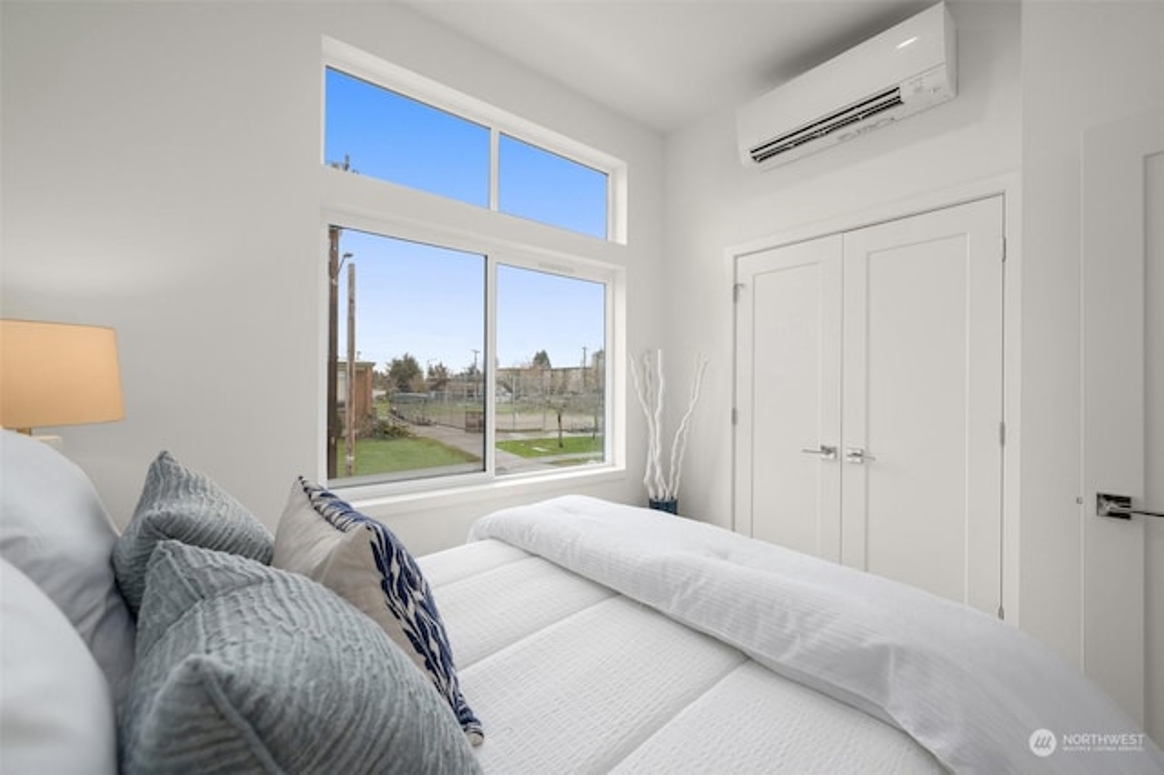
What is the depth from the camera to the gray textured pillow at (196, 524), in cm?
83.4
